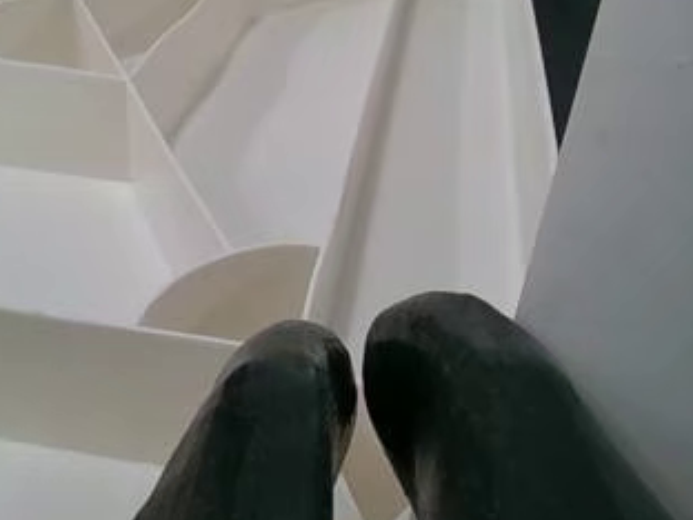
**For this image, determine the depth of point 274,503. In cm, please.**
6.4 centimetres

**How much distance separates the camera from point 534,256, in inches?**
3.5 inches

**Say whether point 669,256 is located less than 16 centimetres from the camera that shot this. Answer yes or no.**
yes

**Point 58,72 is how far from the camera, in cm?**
23.6 centimetres

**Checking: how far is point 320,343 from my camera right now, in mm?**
89 millimetres

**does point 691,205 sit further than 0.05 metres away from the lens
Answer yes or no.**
yes

